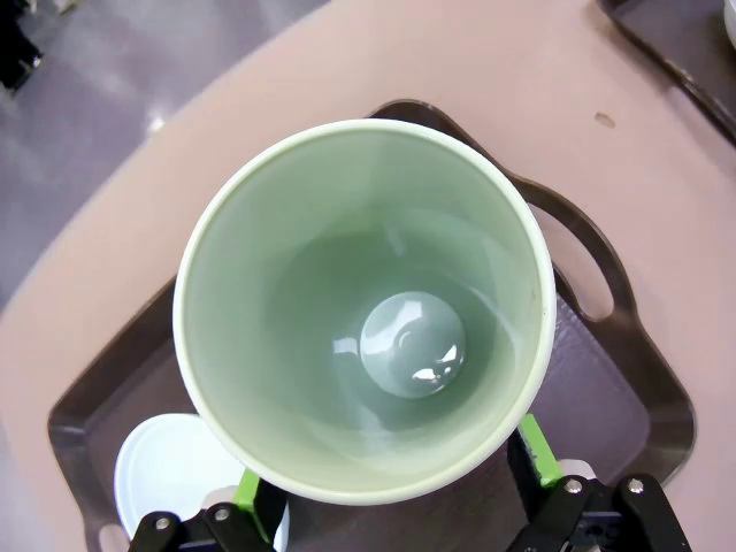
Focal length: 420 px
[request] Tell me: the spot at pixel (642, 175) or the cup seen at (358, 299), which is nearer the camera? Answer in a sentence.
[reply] Looking at the spot at pixel (642, 175) and the cup seen at (358, 299), the camera sits closer to the cup seen at (358, 299).
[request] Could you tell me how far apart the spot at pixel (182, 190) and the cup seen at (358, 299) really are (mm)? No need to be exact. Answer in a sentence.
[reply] The Euclidean distance from the spot at pixel (182, 190) to the cup seen at (358, 299) measures 177 mm.
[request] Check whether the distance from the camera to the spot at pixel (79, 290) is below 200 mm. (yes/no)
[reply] no
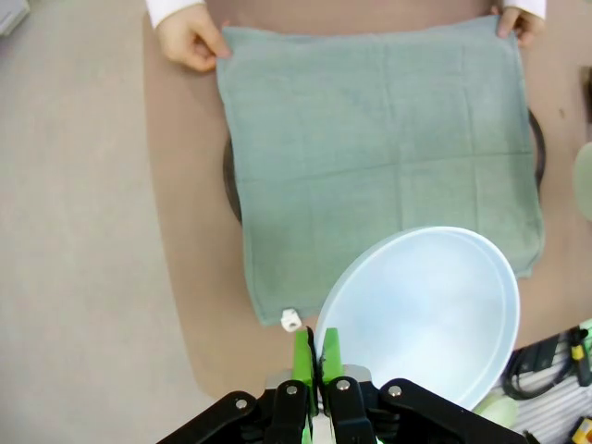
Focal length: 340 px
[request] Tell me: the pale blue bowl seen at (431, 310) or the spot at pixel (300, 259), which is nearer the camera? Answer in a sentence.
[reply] Looking at the pale blue bowl seen at (431, 310) and the spot at pixel (300, 259), the camera sits closer to the pale blue bowl seen at (431, 310).
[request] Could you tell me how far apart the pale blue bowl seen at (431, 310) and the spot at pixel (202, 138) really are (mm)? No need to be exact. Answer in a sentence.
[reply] The Euclidean distance from the pale blue bowl seen at (431, 310) to the spot at pixel (202, 138) measures 328 mm.
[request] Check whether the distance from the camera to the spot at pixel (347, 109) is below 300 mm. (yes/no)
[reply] no
